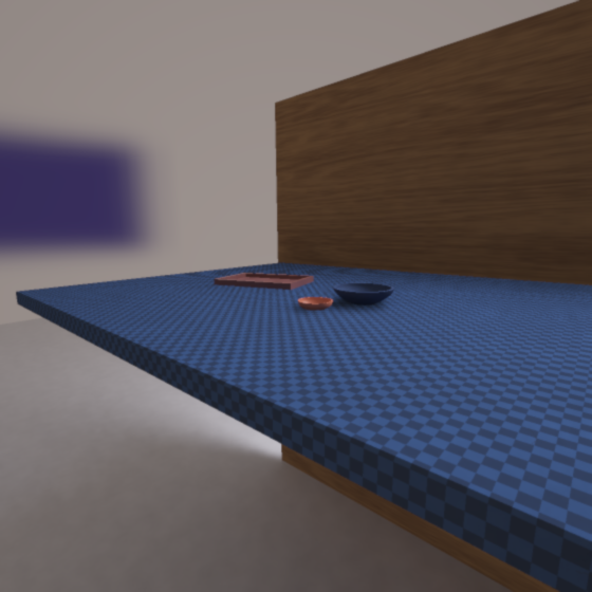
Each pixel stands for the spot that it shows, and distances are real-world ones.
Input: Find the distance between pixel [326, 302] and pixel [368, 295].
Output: about 68 mm
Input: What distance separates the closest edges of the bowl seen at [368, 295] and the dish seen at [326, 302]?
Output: about 17 mm
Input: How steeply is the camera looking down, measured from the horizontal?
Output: about 11 degrees
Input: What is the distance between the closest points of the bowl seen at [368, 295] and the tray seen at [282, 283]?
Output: about 137 mm
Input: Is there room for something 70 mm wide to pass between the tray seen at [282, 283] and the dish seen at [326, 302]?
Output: yes
